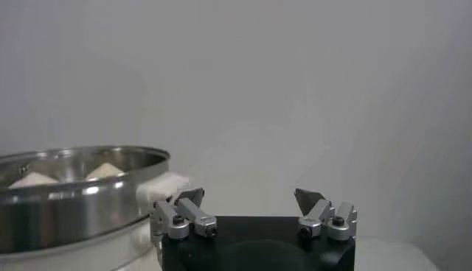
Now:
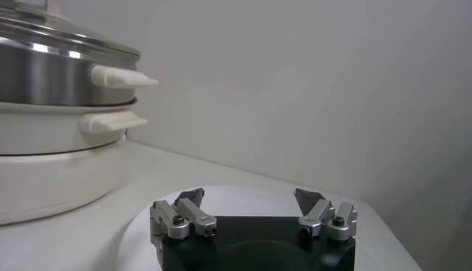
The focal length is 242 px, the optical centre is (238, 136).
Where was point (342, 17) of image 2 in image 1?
[344, 73]
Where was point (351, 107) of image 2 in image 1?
[372, 152]
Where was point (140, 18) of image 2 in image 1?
[160, 104]
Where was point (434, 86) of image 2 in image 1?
[452, 120]
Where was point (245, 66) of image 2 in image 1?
[261, 131]
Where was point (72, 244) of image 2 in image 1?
out of view
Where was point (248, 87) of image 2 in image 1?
[268, 149]
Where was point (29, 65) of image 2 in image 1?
[90, 206]
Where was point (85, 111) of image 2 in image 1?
[134, 227]
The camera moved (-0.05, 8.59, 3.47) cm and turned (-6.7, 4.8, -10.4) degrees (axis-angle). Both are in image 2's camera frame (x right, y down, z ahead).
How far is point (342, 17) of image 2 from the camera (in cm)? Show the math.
Same point in image 1: (344, 73)
Lens distortion: small
With the camera's turn undone = (344, 73) rotated by (6.7, -4.8, 10.4) degrees = (336, 63)
Shift in y = 63 - 17 = 46 px
Pixels from centre = 63 - 136 = -73 px
Depth = (focal length * move down - pixels from centre * move ahead) / shift = (242 * 8.59 - (-73) * 3.47) / 46 = (2078.78 - (-253.31)) / 46 = 2332.09 / 46 = 50.7 cm
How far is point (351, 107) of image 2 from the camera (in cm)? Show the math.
Same point in image 1: (372, 152)
Lens distortion: small
With the camera's turn undone = (372, 152) rotated by (6.7, -4.8, 10.4) degrees = (344, 145)
Shift in y = 145 - 107 = 38 px
Pixels from centre = 145 - 136 = 9 px
Depth = (focal length * move down - pixels from centre * move ahead) / shift = (242 * 8.59 - 9 * 3.47) / 38 = (2078.78 - 31.23) / 38 = 2047.55 / 38 = 53.9 cm
